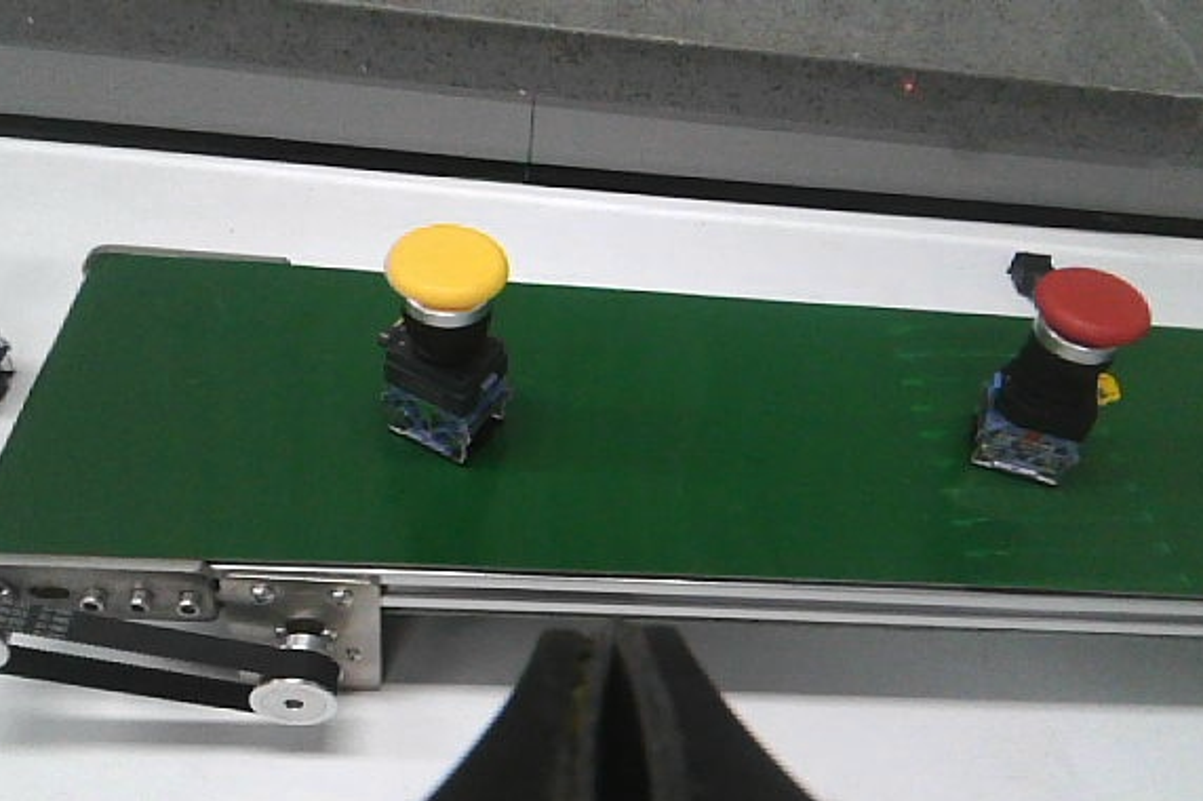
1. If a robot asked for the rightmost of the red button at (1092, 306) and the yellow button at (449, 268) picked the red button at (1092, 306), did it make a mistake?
no
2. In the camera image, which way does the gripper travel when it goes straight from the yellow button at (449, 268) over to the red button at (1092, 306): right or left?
right
